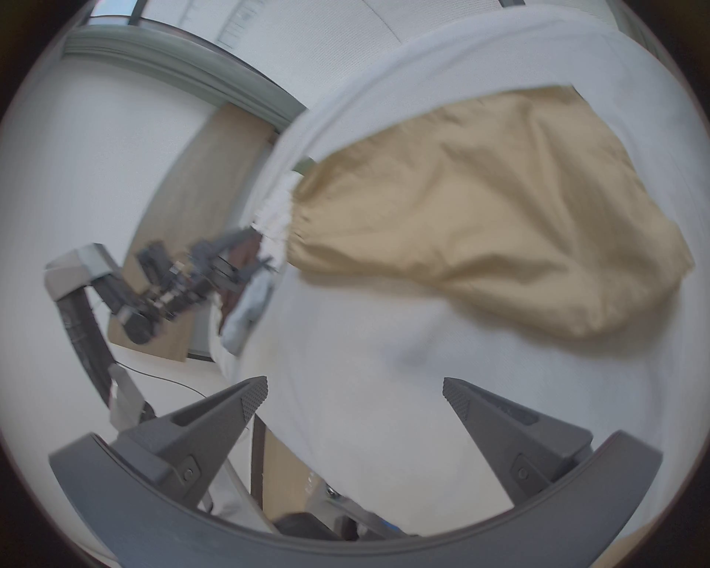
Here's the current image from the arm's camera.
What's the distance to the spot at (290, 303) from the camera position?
About 337 mm from the camera.
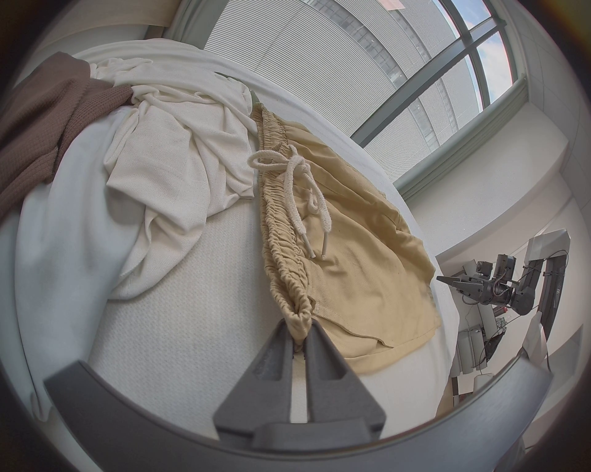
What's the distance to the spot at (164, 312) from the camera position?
About 62 mm from the camera.
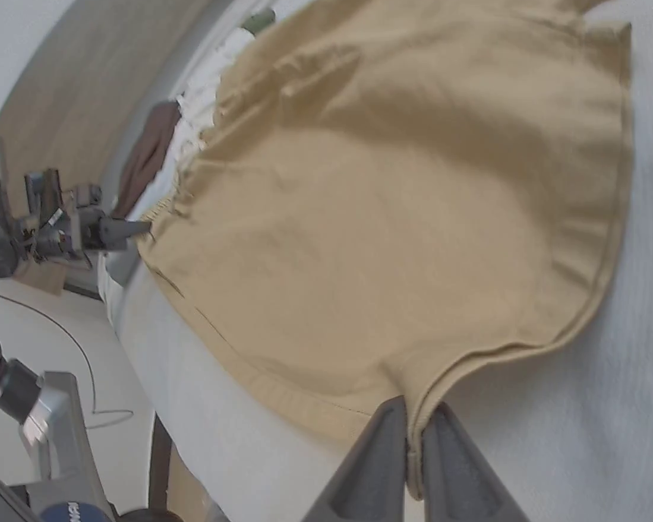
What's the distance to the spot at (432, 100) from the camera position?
About 131 mm from the camera.
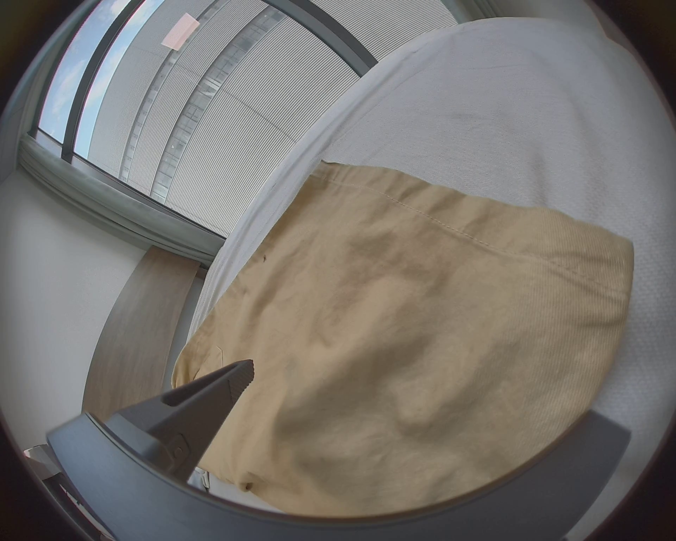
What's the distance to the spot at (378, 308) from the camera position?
About 86 mm from the camera.
